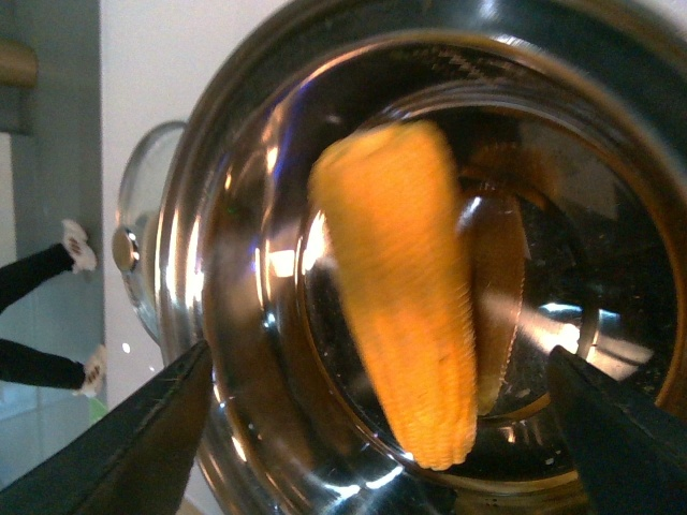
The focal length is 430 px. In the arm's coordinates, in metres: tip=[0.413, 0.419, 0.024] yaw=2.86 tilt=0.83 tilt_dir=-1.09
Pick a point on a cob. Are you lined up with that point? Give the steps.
Cob: pixel (404, 321)
Going straight down, the gripper lands at: (515, 321)
Offset right in the picture ≈ -0.023 m
Offset up in the picture ≈ 0.004 m
Picture right, in the arm's axes = (cos(yaw), sin(yaw)) = (cos(2.86), sin(2.86)) = (-0.961, 0.278)
Picture up, in the arm's axes = (-sin(yaw), cos(yaw)) = (-0.278, -0.961)
Move = offset right × picture right + offset up × picture up = -0.023 × (-0.961, 0.278) + 0.004 × (-0.278, -0.961) = (0.021, -0.010) m
Target = tip + move = (0.413, 0.419) + (0.021, -0.010) = (0.434, 0.409) m
Distance to move = √(0.021² + (-0.010)²) = 0.023 m
Lined up (within 0.02 m)? 0.023 ≥ 0.02, so no
